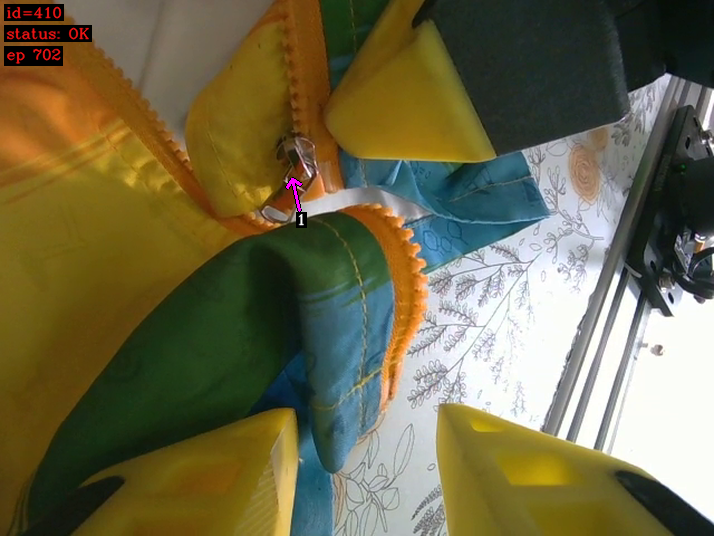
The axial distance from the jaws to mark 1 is 47 millimetres.
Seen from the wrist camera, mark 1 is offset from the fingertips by 20 millimetres left.
